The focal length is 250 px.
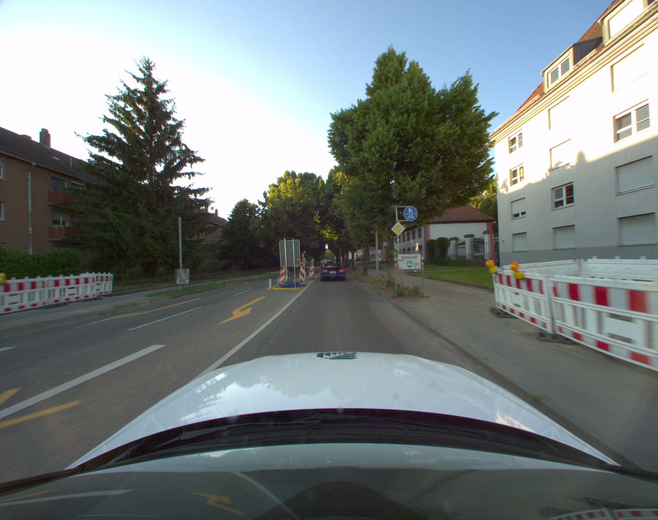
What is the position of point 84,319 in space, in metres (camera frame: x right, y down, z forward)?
(-7.41, 1.79, 7.32)

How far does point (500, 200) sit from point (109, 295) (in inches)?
1131

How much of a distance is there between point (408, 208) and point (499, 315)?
5.31 m

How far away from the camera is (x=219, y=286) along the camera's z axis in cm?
1596

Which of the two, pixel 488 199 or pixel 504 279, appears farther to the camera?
pixel 488 199

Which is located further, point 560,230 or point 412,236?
point 412,236

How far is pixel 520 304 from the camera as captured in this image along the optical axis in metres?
5.03

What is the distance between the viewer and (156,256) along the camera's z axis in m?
19.0

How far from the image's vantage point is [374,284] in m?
14.3

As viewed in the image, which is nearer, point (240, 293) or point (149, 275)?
point (240, 293)

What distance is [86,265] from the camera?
19487 millimetres

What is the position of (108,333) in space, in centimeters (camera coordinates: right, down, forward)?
(-503, 165, 549)

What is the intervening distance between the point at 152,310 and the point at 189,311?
1.56 meters

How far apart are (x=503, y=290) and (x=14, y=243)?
28.5 meters

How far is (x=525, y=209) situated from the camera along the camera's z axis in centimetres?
1941

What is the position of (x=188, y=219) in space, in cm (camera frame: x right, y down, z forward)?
(-1354, -359, 2300)

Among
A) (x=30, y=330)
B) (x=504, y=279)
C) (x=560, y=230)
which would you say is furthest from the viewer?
(x=560, y=230)

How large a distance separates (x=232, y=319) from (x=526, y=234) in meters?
22.4

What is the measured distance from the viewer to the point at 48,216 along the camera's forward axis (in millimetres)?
19136

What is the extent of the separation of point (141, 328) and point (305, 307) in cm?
434

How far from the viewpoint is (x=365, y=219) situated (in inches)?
487

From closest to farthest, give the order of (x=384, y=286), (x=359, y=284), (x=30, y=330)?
(x=30, y=330) < (x=384, y=286) < (x=359, y=284)

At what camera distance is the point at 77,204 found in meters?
19.3
